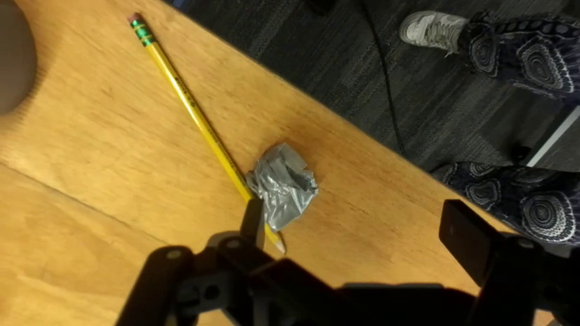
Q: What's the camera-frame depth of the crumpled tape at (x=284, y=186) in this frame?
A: I'd say 20.9 cm.
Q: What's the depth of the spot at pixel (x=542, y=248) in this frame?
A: I'd say 11.6 cm.
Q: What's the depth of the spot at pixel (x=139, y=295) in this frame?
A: I'd say 8.9 cm.
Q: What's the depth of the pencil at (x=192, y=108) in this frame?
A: I'd say 20.9 cm.
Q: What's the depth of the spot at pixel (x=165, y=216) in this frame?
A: I'd say 23.9 cm.
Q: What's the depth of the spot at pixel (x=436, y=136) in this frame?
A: I'd say 126.1 cm.
